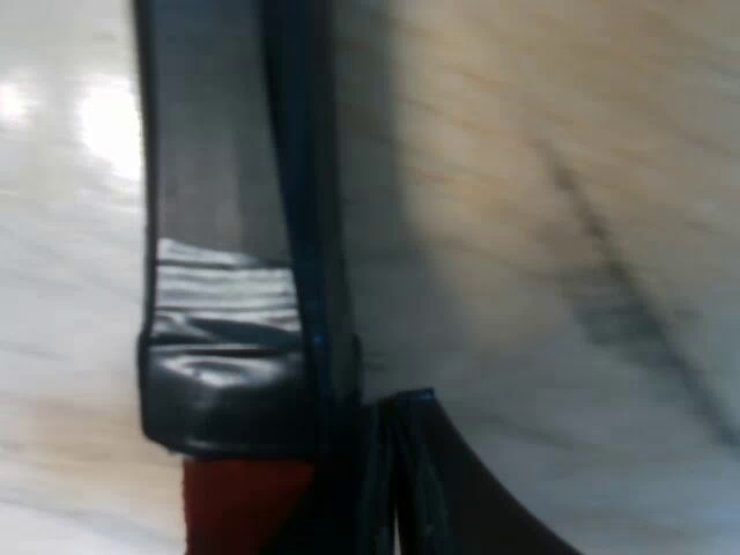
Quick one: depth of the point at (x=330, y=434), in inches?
3.7in.
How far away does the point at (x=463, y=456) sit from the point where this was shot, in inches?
3.5in.
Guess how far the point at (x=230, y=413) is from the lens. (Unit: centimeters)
9.6cm.
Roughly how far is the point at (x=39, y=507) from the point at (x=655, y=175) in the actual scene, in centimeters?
12.1cm.
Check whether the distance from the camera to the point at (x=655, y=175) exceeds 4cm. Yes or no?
Yes.
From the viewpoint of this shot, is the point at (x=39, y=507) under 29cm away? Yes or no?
Yes.
